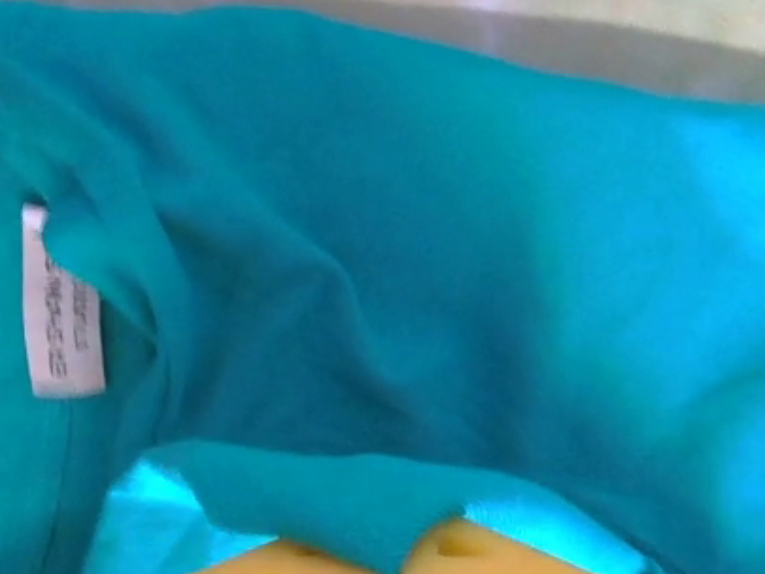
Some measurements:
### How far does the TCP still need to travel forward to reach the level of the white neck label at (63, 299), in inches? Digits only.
2.7

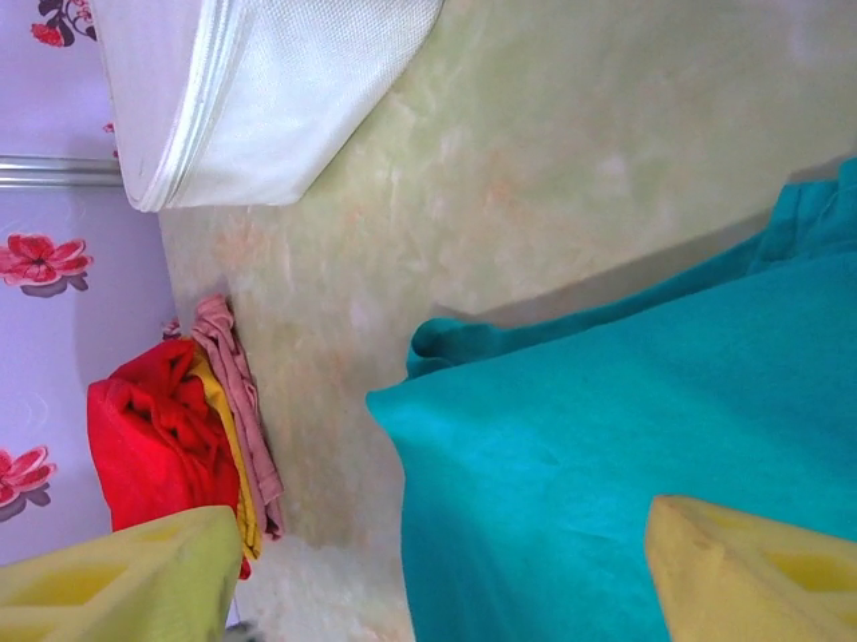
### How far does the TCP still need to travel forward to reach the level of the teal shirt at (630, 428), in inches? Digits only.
2.2

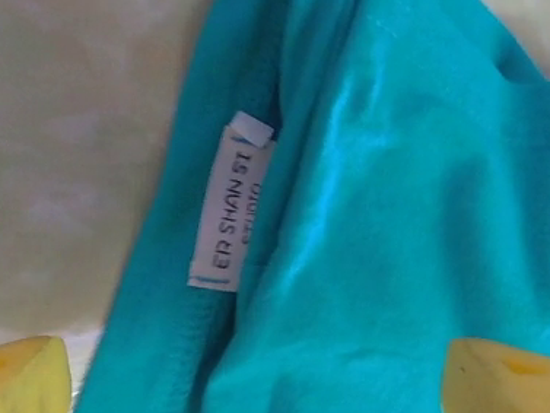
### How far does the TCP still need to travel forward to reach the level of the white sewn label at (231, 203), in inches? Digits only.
1.9

